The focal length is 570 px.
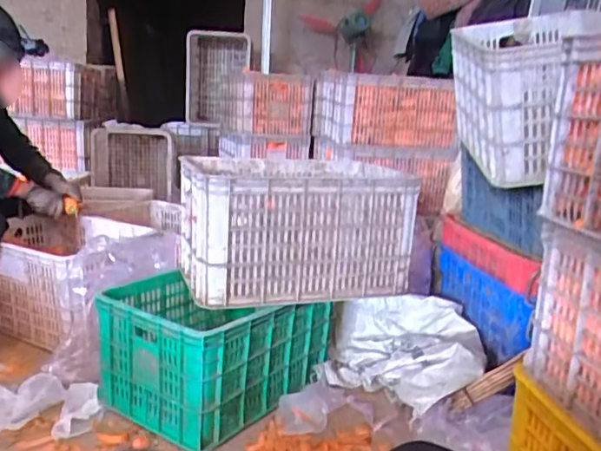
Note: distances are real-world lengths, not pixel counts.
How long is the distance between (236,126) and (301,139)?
0.289m

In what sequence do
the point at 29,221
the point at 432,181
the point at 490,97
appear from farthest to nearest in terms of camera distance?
the point at 432,181 → the point at 29,221 → the point at 490,97

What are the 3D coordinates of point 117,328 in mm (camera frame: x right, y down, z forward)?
(-385, 217, 1194)

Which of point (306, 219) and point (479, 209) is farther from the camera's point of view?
point (479, 209)

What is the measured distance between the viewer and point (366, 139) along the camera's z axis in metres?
2.094

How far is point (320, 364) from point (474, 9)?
1.549 m

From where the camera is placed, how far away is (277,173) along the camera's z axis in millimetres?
1456

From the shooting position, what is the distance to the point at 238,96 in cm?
249.0

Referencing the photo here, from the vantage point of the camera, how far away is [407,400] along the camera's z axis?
47.98 inches

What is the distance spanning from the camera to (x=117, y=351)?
3.971 ft

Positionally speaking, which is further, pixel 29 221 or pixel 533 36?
pixel 29 221

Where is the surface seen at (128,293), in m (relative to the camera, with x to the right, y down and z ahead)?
(-0.392, 0.156, 1.296)

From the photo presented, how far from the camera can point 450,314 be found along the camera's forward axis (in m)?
1.478

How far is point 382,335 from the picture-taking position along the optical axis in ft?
5.003

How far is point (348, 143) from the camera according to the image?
2.116m

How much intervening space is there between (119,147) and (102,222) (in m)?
0.944

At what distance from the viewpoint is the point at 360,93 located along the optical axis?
205.6 cm

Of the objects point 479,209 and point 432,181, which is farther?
point 432,181

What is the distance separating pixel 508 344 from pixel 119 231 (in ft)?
3.809

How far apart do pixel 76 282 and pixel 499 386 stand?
39.80 inches

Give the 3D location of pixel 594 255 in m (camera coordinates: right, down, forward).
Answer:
(0.393, 0.040, 0.758)

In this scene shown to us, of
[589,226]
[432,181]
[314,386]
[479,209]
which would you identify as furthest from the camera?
[432,181]

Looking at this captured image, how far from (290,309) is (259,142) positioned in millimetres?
1284
